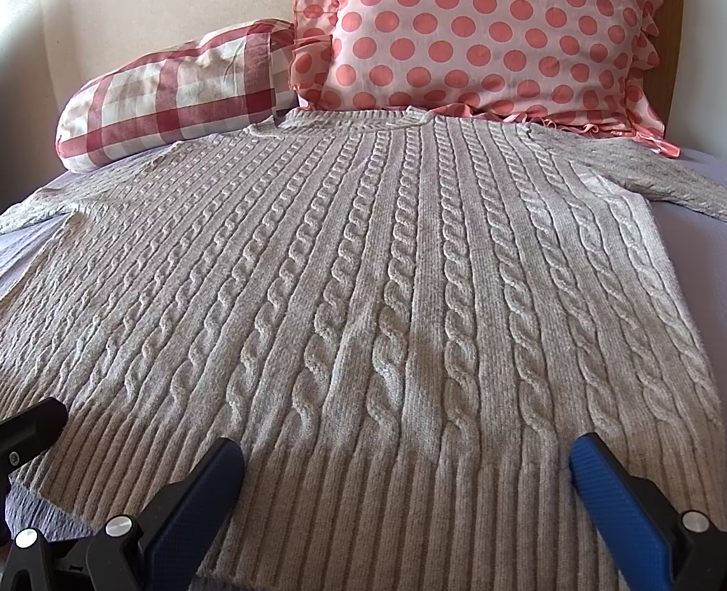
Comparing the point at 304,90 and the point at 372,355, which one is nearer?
the point at 372,355

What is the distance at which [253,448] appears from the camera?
0.372ft

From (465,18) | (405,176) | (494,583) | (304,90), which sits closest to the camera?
(494,583)

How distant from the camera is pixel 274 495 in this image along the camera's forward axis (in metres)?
0.10

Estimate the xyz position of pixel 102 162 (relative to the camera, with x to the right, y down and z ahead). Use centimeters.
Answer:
(-39.6, -20.6, 47.1)

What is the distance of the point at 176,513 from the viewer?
0.229 feet

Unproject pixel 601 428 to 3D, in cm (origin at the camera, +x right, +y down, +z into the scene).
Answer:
(7.6, 4.2, 10.4)

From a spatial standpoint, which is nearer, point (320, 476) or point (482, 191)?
point (320, 476)

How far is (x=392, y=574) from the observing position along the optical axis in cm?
8.0

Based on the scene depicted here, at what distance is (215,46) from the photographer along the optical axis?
42.5 centimetres

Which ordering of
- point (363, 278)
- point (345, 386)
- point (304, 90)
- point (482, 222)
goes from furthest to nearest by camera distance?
1. point (304, 90)
2. point (482, 222)
3. point (363, 278)
4. point (345, 386)

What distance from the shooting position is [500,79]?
39.7 centimetres

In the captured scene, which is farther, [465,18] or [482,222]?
[465,18]

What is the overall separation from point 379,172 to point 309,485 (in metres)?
0.23

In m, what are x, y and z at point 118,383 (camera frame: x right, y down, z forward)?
(-0.104, 0.034, 0.138)

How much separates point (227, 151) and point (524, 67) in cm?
35.4

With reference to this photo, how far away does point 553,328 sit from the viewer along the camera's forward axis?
0.14 meters

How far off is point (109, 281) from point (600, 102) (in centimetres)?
55.4

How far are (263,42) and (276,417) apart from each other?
47.2 cm

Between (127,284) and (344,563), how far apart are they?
7.46 inches

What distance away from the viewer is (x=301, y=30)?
430 millimetres

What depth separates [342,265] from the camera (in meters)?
0.19

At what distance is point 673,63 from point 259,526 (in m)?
0.73
